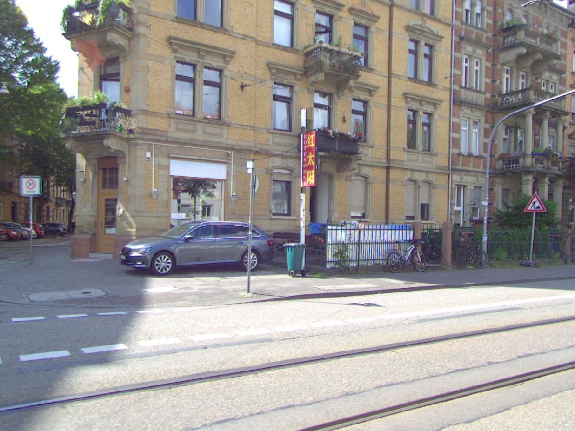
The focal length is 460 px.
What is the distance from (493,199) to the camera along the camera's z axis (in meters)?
29.6

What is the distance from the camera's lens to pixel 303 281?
1162cm

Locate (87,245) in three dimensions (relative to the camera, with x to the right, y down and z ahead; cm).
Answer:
(-771, 109, 1690)

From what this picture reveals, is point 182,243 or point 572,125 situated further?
point 572,125

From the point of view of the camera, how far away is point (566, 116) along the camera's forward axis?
35892mm

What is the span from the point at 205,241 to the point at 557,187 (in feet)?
84.5

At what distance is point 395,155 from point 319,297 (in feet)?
53.7

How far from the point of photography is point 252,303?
8.80 m

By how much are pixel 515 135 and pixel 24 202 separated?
54.0 meters

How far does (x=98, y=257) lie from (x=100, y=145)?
13.6ft

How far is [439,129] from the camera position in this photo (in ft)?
87.6

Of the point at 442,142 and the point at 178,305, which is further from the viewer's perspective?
the point at 442,142

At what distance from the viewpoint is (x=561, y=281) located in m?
14.1

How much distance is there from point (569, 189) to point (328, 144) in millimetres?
23776

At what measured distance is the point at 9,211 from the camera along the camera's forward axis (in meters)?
50.1

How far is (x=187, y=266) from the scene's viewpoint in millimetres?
13466

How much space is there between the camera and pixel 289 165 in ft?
68.2

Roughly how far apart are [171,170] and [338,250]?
7175 millimetres

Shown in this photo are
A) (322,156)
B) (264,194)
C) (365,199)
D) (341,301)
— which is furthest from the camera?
(365,199)

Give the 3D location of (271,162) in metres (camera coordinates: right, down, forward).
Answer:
(-0.76, -2.24, 20.19)

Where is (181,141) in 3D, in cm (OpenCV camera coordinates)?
(-411, -276, 1744)

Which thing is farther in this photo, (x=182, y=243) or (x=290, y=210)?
(x=290, y=210)

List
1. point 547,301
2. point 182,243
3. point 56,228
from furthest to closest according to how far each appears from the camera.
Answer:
point 56,228 → point 182,243 → point 547,301
